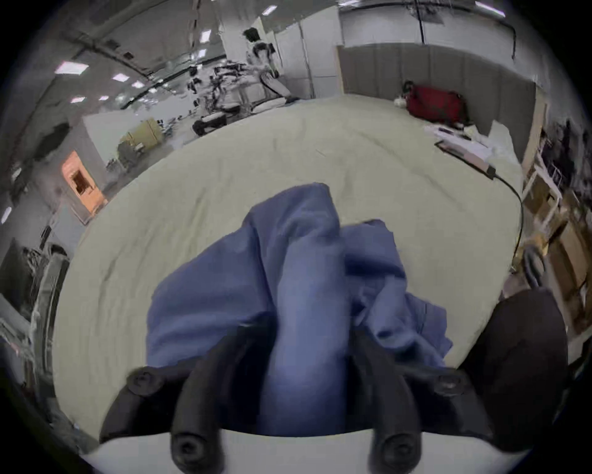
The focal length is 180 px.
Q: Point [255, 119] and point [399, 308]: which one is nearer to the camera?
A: Depth-wise, of point [255, 119] and point [399, 308], the nearer is point [399, 308].
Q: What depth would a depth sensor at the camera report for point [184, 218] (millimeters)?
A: In this image, the depth of point [184, 218] is roughly 265 mm.
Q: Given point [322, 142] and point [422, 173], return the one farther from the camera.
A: Of point [322, 142] and point [422, 173], the camera is farther from point [322, 142].
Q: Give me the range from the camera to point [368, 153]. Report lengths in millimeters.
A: The distance from the camera to point [368, 153] is 292 mm.
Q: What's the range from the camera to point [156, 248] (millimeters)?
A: Along the camera's viewing axis, point [156, 248] is 232 mm out.
